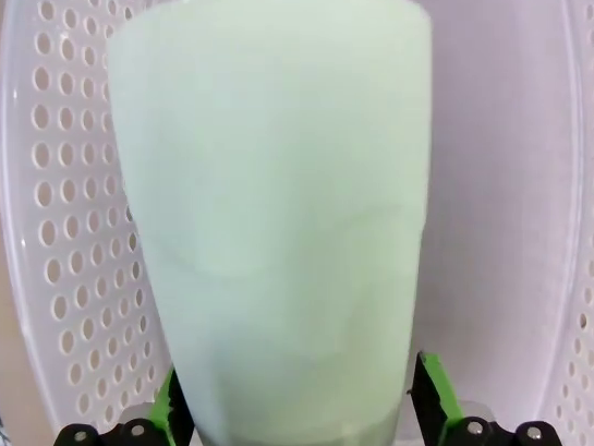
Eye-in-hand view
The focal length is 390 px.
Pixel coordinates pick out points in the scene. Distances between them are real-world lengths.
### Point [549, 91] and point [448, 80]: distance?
Estimated: 5 centimeters.

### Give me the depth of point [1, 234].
18 centimeters.

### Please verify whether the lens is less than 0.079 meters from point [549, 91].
no

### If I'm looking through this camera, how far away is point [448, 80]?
The camera is 15 centimeters from point [448, 80].

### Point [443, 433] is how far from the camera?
Around 9 centimeters.

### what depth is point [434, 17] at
Close to 15 centimeters.

